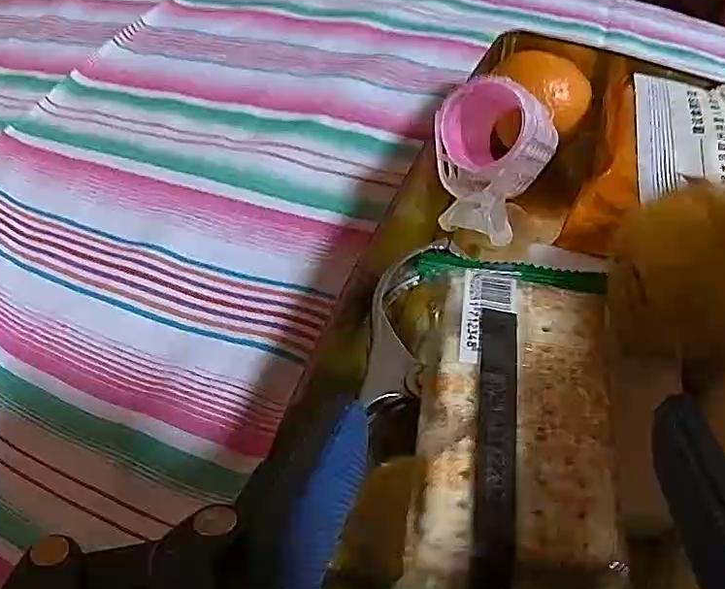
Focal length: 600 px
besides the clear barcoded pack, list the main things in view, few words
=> orange fruit, pink ring-shaped plastic item, blue-handled metal tool, orange packet, striped cloth
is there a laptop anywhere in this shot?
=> No, there's no laptop in view.
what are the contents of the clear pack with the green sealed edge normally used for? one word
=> eating
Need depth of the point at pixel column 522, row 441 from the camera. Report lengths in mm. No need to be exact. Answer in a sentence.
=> The depth of the point at pixel column 522, row 441 is 135 mm.
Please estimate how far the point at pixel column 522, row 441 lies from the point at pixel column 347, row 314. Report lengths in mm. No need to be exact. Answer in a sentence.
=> Taking depth into account, the point at pixel column 522, row 441 and the point at pixel column 347, row 314 are 59 mm apart.
